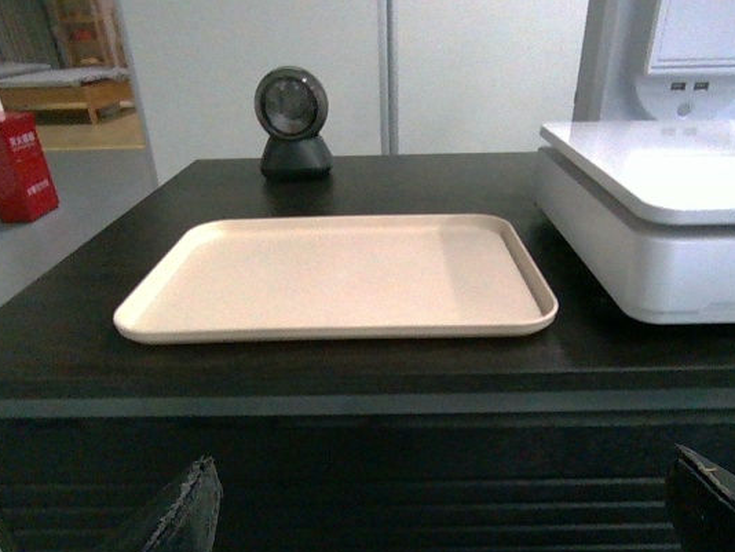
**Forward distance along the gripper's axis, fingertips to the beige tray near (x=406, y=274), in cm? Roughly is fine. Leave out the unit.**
35

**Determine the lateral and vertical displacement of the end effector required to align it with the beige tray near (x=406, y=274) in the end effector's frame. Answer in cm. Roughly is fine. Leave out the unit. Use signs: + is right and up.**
[1, -11]

